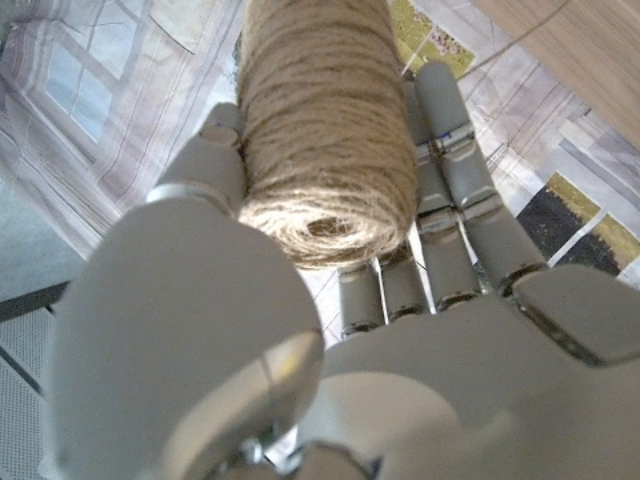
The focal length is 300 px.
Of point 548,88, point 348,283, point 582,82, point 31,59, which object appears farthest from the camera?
point 31,59

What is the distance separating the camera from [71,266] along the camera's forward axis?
1.418 metres

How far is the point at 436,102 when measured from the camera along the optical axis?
0.358 ft

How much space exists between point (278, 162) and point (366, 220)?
0.102 feet

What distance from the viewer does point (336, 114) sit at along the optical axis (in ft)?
0.292

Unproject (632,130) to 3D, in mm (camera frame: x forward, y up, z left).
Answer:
(350, 131, -406)

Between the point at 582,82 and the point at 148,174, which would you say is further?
the point at 148,174

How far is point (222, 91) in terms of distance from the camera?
56.4 cm

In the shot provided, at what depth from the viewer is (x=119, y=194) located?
688mm

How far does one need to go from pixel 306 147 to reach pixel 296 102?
1.4 cm

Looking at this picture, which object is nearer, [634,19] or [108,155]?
[634,19]

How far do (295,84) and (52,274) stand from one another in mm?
1698

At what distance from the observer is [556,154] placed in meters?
0.405

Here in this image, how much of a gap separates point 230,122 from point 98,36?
0.753 m

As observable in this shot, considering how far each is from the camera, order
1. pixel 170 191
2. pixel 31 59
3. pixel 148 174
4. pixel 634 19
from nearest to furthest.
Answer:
pixel 170 191 < pixel 634 19 < pixel 148 174 < pixel 31 59

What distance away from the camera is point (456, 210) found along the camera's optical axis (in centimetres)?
10.8

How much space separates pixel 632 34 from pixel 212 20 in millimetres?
585

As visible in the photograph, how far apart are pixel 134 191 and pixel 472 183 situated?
72.8 centimetres

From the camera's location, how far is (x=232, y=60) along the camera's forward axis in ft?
1.792

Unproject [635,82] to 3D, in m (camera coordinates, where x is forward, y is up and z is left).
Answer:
(0.290, 0.156, -0.338)

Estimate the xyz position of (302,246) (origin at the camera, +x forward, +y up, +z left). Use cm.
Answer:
(10.5, -0.2, 0.6)

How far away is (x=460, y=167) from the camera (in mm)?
105

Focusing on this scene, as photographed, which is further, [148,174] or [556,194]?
[148,174]
